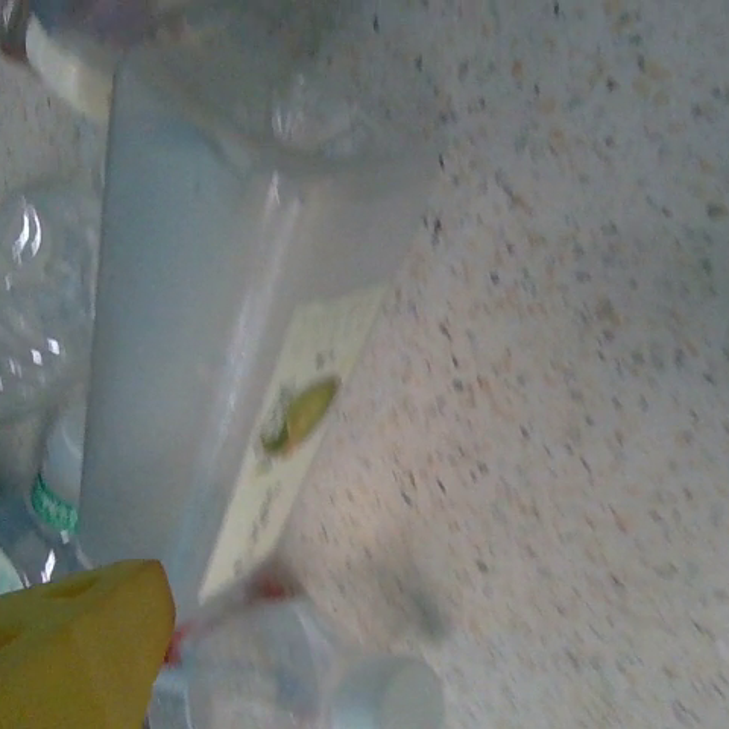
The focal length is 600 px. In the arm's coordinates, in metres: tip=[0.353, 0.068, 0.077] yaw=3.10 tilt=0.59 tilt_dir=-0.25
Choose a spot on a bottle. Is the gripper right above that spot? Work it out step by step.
Bottle: pixel (31, 269)
Where the gripper would land: (604, 435)
Gap right in the picture ≈ -0.171 m
Gap up in the picture ≈ 0.033 m
Picture right, in the arm's axes = (cos(yaw), sin(yaw)) = (cos(3.10), sin(3.10)) = (-0.999, 0.042)
Picture up, in the arm's axes = (-sin(yaw), cos(yaw)) = (-0.042, -0.999)
Move = gap right * picture right + gap up * picture up = -0.171 * (-0.999, 0.042) + 0.033 * (-0.042, -0.999) = (0.169, -0.040) m
Target = tip + move = (0.353, 0.068) + (0.169, -0.040) = (0.522, 0.028) m
Length of the move = sqrt(0.169^2 + (-0.040)^2) = 0.174 m
Lined up (within 0.02 m)? 0.174 >= 0.02, so no
